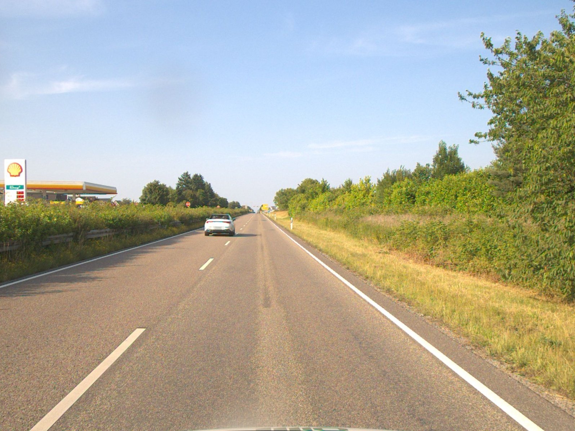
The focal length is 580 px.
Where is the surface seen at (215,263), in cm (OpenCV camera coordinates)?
(-221, 140, 1762)

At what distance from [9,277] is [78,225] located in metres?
7.01

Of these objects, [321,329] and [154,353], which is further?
[321,329]

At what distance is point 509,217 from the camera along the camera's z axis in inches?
510

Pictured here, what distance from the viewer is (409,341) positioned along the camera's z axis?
23.2ft

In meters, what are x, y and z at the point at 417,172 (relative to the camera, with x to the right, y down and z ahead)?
(14.57, -4.60, 65.32)

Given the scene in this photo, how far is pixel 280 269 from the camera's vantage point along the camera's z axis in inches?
637

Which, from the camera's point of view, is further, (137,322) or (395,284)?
(395,284)

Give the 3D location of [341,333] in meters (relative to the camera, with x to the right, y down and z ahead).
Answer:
(0.70, 1.47, 7.58)

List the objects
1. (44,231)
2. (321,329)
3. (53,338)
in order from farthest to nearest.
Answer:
(44,231) → (321,329) → (53,338)

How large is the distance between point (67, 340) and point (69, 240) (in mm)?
12855

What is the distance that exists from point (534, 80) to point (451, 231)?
1519 centimetres

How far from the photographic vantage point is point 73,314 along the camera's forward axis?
8.68 metres

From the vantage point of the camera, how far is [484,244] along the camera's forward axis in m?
18.1

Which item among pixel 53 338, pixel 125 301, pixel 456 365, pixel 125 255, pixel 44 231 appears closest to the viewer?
pixel 456 365

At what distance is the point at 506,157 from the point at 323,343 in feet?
22.3

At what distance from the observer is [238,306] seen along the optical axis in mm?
9457

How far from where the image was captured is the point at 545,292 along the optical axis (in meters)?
14.1

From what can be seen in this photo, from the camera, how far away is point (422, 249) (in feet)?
82.9

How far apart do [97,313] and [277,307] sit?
9.40ft

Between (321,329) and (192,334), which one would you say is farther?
(321,329)

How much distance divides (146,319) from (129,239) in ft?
57.7

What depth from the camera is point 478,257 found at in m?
19.3
